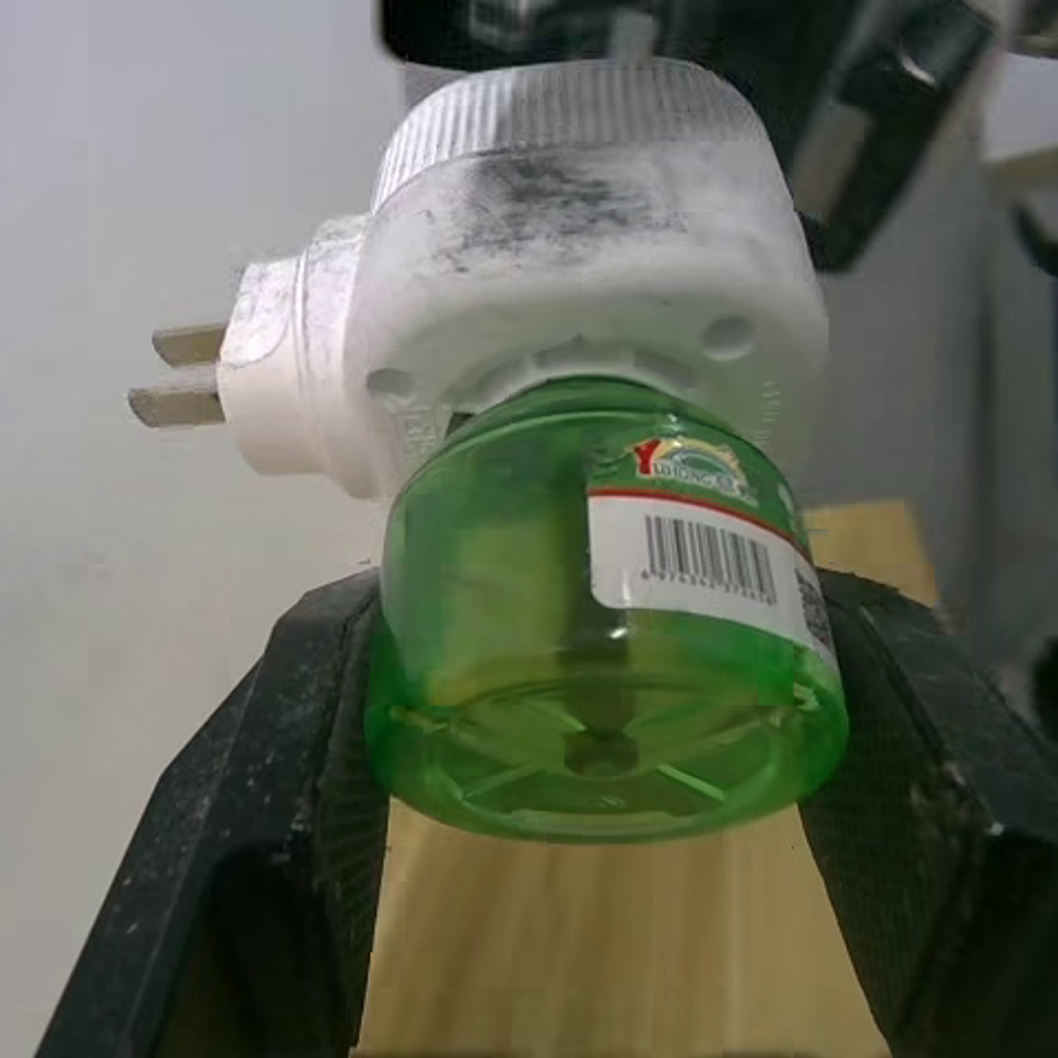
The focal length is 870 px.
Measured across, the green liquid bottle comes to 1.4 in.
